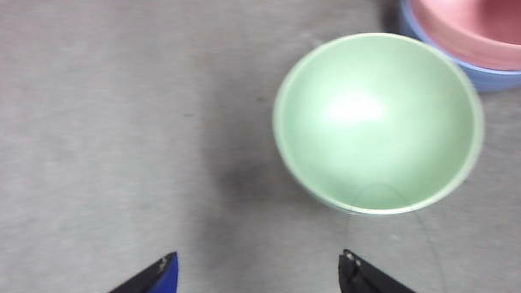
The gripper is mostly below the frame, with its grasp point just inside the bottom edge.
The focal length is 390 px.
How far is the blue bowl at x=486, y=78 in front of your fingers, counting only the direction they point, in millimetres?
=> 207 millimetres
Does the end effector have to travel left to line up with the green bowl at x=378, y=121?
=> No
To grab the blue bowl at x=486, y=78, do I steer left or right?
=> Right
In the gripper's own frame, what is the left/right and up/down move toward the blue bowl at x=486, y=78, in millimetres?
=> Right: 173 millimetres, then up: 42 millimetres
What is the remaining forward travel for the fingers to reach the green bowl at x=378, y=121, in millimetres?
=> 255 millimetres
